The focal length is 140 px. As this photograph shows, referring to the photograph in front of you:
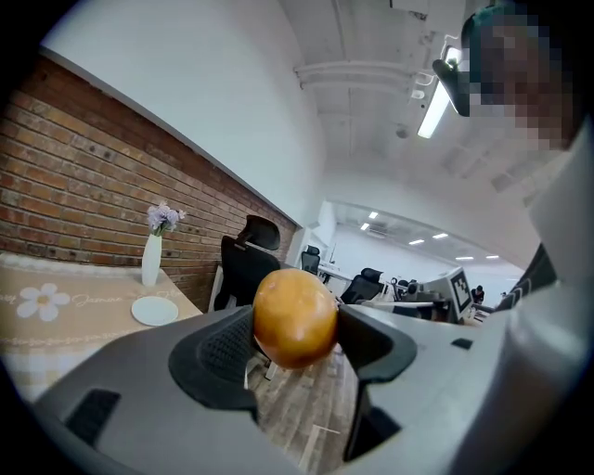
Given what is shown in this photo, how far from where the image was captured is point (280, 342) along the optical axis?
2.87 inches

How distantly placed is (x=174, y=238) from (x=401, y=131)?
8.907 ft

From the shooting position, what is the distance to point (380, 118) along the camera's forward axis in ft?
4.863

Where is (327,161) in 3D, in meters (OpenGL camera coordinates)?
(0.639, 1.602, -2.726)

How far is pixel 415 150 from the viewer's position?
1.776 m

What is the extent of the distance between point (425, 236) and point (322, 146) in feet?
16.637

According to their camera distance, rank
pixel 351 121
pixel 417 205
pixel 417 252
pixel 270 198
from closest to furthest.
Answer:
1. pixel 270 198
2. pixel 351 121
3. pixel 417 205
4. pixel 417 252

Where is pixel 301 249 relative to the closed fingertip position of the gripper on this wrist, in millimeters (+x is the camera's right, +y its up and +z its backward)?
(72, -170, -2534)

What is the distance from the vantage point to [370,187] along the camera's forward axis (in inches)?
94.62

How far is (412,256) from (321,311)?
6.581 meters

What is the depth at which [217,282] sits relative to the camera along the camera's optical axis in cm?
109.0

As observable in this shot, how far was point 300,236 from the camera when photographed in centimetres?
261.2

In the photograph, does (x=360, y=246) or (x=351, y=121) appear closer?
(x=351, y=121)

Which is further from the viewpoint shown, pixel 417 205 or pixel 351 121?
pixel 417 205

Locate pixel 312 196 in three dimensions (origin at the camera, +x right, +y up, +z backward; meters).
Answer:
(0.287, 0.772, -2.554)

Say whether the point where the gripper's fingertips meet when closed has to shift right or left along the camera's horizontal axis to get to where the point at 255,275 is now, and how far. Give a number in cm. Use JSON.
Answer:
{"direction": "left", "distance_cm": 25.6}

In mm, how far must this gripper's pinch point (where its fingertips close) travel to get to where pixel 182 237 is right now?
1022

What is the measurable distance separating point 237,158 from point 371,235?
5588mm

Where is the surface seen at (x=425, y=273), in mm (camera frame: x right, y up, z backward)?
(5190, -1453, -4406)

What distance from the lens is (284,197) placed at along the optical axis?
5.364 ft

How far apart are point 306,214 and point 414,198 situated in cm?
209.7

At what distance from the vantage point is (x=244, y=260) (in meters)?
0.833

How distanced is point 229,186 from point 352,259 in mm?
5270

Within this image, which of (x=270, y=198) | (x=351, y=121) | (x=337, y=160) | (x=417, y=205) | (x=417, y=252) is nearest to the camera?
(x=270, y=198)

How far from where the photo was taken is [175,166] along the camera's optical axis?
2.001 feet

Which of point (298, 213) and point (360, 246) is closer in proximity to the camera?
point (298, 213)

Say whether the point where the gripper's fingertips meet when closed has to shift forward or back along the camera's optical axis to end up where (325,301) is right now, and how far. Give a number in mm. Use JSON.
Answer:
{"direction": "back", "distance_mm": 21}
